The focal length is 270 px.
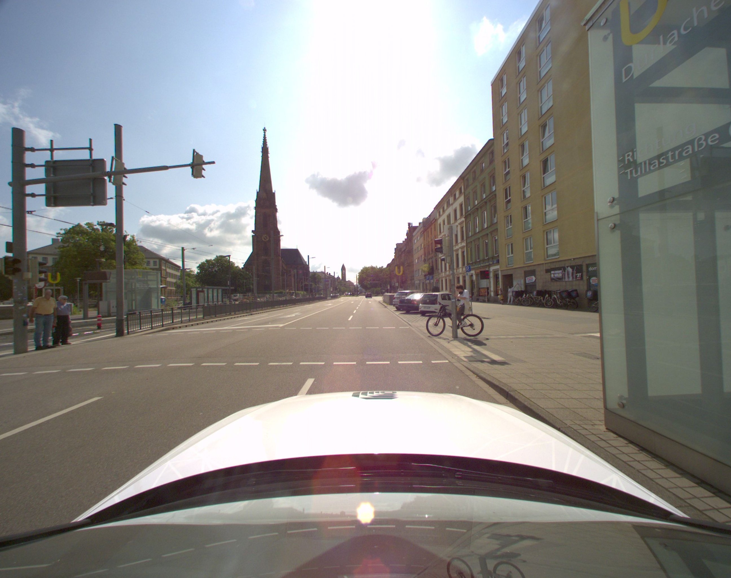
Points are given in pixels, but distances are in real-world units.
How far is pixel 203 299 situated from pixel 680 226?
41.1 m

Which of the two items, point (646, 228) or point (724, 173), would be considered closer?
point (724, 173)

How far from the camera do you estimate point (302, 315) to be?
18804 mm

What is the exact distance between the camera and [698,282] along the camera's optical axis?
6.49 feet

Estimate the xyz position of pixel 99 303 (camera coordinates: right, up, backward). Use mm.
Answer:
(-24091, -1412, -24281)

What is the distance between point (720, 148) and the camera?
1.83m

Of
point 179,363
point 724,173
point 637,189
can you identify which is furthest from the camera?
point 179,363

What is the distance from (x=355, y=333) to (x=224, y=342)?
431cm

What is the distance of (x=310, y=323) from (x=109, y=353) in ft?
23.6

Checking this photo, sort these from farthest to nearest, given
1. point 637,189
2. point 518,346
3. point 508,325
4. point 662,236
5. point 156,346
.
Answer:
point 508,325 > point 156,346 > point 518,346 > point 637,189 > point 662,236

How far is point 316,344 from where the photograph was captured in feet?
25.7

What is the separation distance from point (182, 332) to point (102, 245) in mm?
78020

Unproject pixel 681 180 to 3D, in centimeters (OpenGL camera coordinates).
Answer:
(234, 79, -206)

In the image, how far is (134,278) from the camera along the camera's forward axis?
2534cm

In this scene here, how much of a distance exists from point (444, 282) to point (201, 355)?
45.6 meters

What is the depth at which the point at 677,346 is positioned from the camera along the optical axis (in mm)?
2122

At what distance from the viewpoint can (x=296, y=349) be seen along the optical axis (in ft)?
23.6

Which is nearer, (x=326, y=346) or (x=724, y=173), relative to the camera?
(x=724, y=173)

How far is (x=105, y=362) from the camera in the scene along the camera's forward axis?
21.3 feet

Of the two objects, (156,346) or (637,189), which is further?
(156,346)

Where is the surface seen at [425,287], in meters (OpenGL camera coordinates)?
(12.78, 0.04, -63.64)

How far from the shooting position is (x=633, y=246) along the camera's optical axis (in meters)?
2.42

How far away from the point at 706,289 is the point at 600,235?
981 mm
